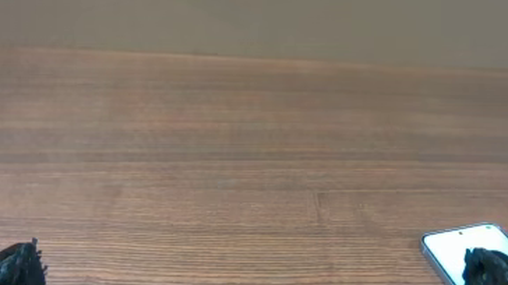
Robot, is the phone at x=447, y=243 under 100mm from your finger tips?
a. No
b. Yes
a
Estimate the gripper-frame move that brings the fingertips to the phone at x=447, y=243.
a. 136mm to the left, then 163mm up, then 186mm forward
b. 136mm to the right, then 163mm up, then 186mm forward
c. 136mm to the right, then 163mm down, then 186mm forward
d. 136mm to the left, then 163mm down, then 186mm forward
c
